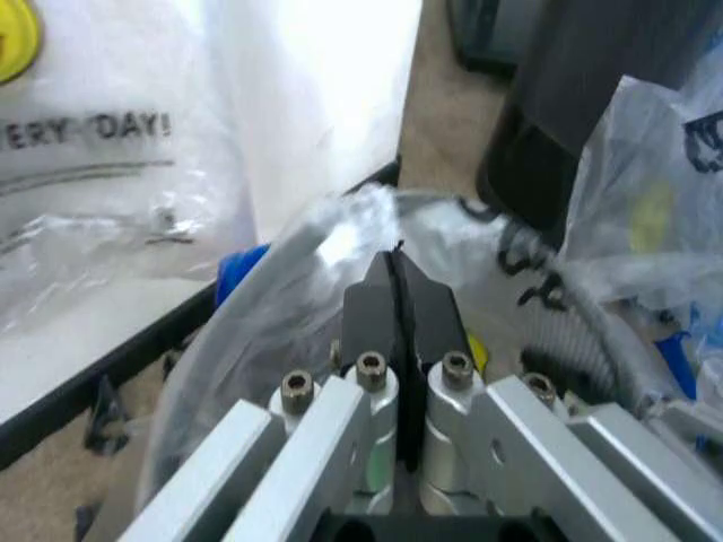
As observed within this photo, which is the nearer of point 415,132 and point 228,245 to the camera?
point 228,245

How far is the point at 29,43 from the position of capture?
0.221 meters

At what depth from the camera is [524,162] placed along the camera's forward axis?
25.14 inches

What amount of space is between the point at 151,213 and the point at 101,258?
0.204 ft

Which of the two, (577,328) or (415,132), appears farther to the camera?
(415,132)

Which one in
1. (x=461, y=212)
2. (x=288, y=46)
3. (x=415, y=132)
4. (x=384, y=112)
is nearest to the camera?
(x=461, y=212)

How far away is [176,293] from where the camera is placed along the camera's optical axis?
497 millimetres

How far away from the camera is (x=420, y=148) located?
827mm

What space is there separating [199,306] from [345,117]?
299mm

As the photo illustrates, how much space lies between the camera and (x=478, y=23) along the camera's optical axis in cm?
101.6

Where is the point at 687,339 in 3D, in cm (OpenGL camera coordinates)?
(45.2, -6.9, -50.7)

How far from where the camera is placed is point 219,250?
1.044ft

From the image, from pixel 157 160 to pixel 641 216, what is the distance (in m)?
0.653

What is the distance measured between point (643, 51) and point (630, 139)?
3.66 inches

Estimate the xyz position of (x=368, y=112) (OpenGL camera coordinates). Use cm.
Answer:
(1.2, 19.0, -57.7)

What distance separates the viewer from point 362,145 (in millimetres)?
605

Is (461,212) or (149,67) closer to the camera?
(461,212)

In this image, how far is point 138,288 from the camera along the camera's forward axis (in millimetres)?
448

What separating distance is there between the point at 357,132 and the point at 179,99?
0.359 m

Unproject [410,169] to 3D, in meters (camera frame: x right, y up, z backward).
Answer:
(0.107, 0.166, -0.788)

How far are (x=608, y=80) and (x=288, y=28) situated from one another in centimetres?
43.3

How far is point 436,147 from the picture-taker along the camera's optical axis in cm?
83.5

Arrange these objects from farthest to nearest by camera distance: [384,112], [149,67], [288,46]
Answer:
1. [384,112]
2. [288,46]
3. [149,67]
